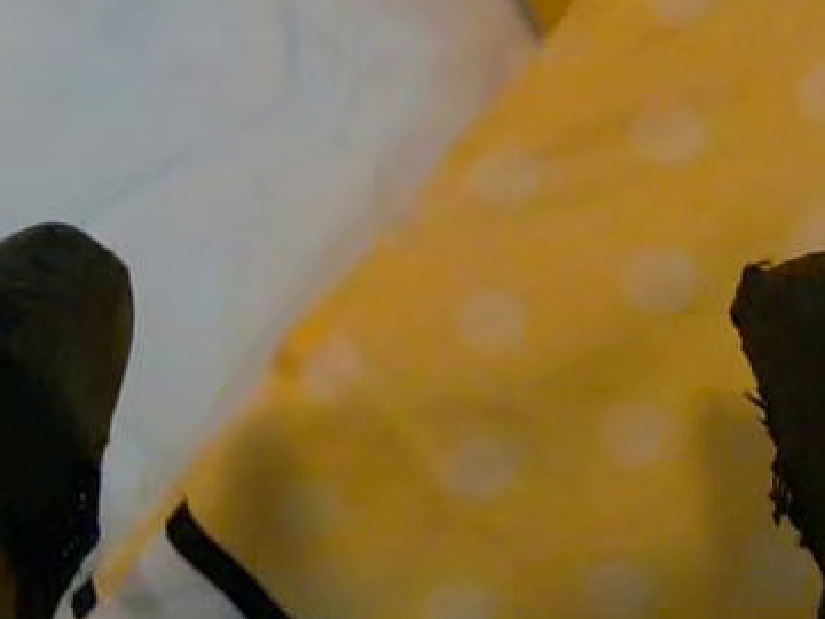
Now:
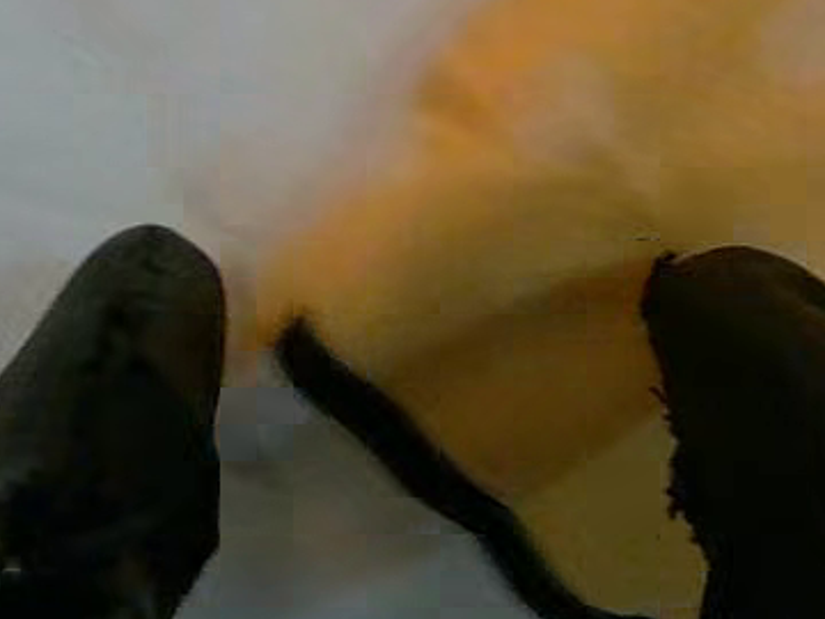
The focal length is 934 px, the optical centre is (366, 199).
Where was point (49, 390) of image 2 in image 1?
on the gripper
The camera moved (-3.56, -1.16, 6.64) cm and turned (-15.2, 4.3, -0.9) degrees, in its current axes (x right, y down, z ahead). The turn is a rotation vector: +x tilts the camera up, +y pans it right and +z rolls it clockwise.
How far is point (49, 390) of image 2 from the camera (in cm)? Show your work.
Same point in image 1: it moves with the camera, so can't triangulate
Estimated depth: about 7.0 cm
